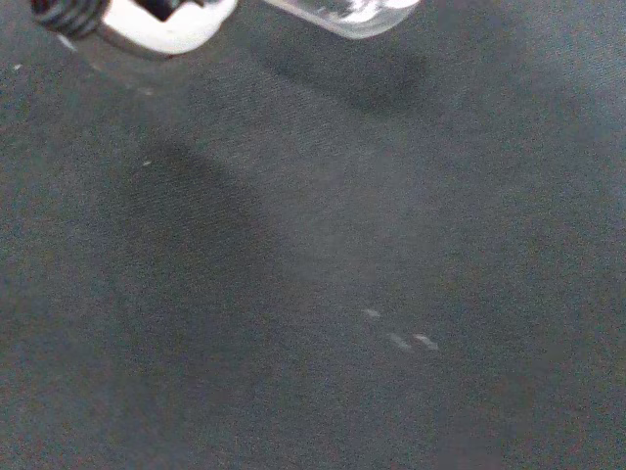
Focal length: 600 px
Is the cloth at 332,294 more than 3 inches from where the picture was taken? Reply YES or NO. YES
Which has the larger distance to the camera, the spot at 292,330 or the spot at 564,147? The spot at 564,147
How far back from the lens is the spot at 22,138? Measure in inches. Roughly is fine. Approximately 5 inches
Depth to the spot at 315,449, please. Measure in inches. Roughly is fine. Approximately 5 inches
What's the depth to the spot at 180,167? Measure in inches. Roughly is fine. Approximately 6 inches
What's the z-distance of the spot at 547,396 from the camera? Measure in inches. Roughly is fine. Approximately 6 inches
Is the camera more than 10 inches away from the spot at 310,294? Reply YES or NO. NO
